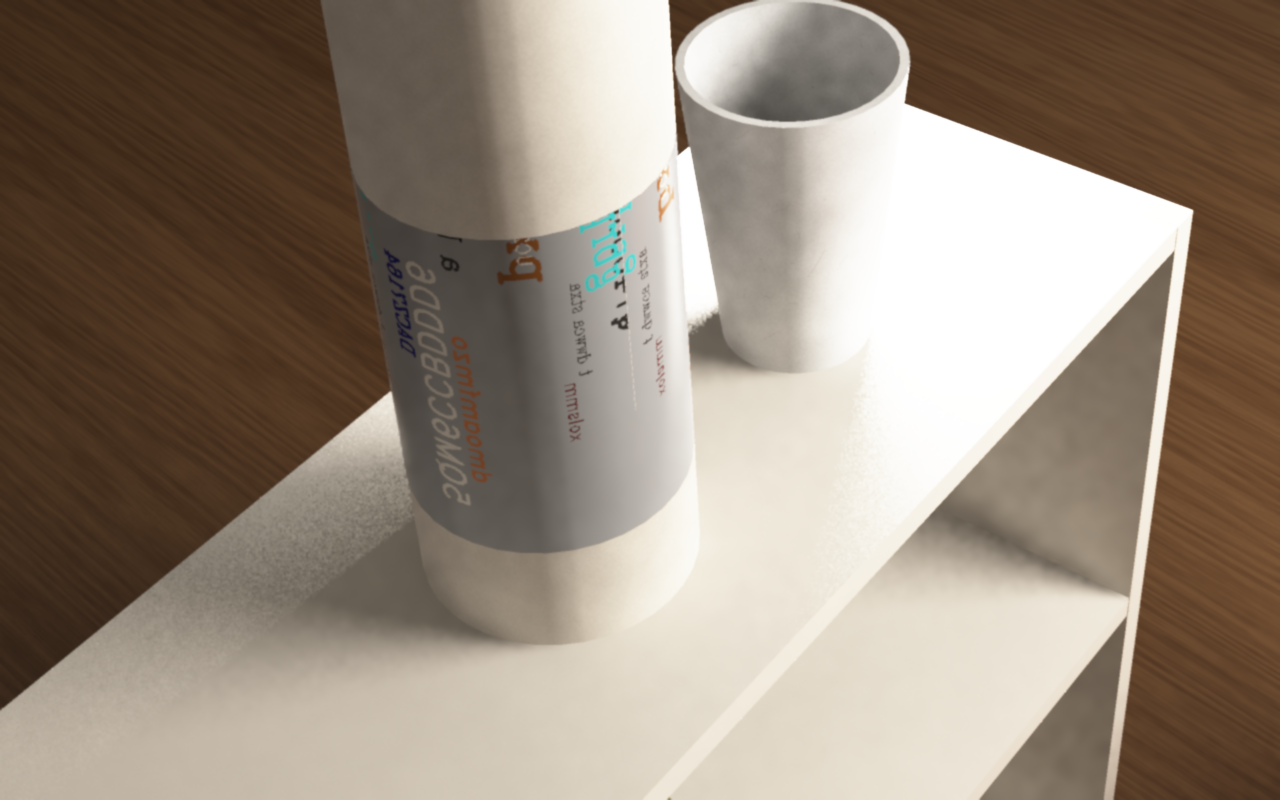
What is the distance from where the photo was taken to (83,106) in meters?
1.63

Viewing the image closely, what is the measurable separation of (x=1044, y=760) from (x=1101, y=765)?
33 mm

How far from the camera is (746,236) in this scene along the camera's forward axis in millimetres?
711

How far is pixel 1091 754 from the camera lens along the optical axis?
100.9 centimetres

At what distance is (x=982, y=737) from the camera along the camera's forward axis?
2.890 ft

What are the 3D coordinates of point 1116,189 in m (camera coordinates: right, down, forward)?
(0.176, -0.078, 0.817)

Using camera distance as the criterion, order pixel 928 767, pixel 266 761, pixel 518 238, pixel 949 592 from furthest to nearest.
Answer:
pixel 949 592 > pixel 928 767 > pixel 266 761 > pixel 518 238

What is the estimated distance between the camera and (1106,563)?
3.044ft

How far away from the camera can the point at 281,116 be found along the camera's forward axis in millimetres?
1603

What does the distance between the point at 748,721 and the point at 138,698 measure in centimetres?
30.5

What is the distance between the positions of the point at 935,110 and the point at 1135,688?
1.760ft

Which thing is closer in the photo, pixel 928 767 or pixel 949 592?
pixel 928 767

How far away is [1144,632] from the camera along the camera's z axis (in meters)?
1.19

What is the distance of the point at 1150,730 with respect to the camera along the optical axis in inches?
44.90

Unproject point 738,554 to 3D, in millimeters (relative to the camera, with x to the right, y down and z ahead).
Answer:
(31, 48, 691)

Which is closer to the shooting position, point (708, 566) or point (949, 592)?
point (708, 566)

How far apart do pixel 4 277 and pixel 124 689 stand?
877 millimetres
